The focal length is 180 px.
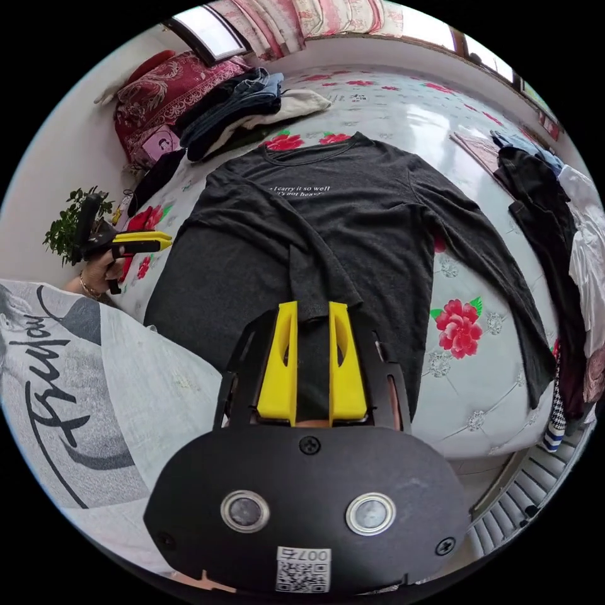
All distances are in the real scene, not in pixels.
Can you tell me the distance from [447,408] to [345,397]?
0.736 ft

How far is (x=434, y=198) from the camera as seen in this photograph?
213 millimetres

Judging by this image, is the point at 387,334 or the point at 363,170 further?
the point at 363,170

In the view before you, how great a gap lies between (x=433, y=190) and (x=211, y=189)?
503 mm

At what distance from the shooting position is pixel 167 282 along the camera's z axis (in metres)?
0.343

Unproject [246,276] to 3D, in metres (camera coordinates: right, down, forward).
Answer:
(-0.096, -0.052, 0.284)

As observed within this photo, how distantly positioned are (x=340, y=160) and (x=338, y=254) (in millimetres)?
230

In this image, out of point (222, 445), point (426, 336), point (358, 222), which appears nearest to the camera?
point (222, 445)

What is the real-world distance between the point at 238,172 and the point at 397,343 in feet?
1.683

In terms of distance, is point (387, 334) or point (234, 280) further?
point (234, 280)

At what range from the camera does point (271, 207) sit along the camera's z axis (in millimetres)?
295

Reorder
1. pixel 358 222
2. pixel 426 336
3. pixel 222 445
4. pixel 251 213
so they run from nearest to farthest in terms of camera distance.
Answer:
pixel 222 445, pixel 426 336, pixel 358 222, pixel 251 213

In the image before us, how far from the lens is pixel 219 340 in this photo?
10.57 inches

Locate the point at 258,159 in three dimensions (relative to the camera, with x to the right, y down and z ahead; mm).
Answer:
(-119, -388, 356)

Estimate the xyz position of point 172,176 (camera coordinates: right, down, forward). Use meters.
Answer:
(-0.573, -0.575, 0.516)

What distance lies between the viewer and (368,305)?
222 millimetres

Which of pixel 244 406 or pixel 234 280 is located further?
pixel 234 280

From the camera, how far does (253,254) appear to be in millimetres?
289

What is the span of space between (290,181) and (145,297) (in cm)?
47.1

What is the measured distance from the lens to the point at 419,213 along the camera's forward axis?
0.666 feet

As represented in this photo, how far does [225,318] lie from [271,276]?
0.104m

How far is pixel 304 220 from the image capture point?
0.870 feet

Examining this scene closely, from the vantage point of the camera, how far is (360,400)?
61 mm
